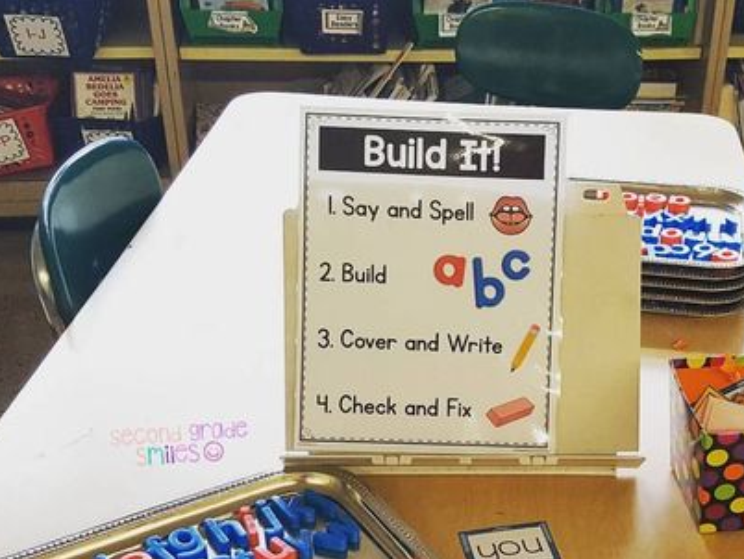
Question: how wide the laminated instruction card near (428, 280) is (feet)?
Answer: about 0.7 feet

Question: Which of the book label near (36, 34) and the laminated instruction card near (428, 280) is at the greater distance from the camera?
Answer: the book label

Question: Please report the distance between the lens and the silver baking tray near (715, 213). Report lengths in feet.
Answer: about 6.0 feet

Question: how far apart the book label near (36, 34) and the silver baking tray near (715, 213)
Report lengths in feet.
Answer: about 5.2 feet

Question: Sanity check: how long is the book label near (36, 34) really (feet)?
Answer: about 0.4 feet

